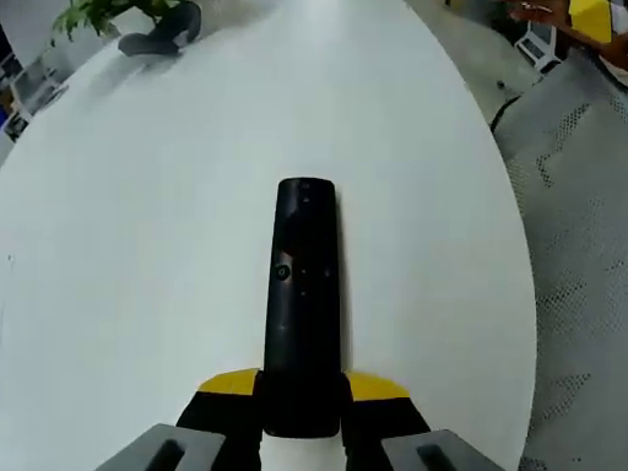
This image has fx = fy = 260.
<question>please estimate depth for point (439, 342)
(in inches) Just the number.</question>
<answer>5.3</answer>
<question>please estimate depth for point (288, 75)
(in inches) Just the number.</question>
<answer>10.0</answer>
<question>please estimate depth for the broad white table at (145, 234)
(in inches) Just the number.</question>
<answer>6.8</answer>
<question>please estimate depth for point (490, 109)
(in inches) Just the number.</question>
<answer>47.9</answer>
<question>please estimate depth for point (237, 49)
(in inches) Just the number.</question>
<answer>11.8</answer>
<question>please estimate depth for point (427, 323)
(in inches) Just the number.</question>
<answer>5.5</answer>
